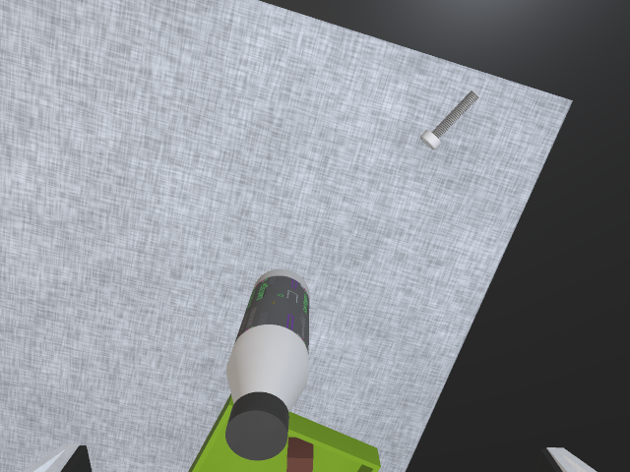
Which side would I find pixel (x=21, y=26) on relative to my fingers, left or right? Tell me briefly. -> Left, I think.
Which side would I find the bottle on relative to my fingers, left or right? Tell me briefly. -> Left, I think.
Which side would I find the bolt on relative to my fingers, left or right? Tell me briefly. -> Right, I think.
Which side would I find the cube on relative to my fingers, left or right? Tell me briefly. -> Left, I think.
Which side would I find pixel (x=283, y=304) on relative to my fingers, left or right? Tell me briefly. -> Left, I think.
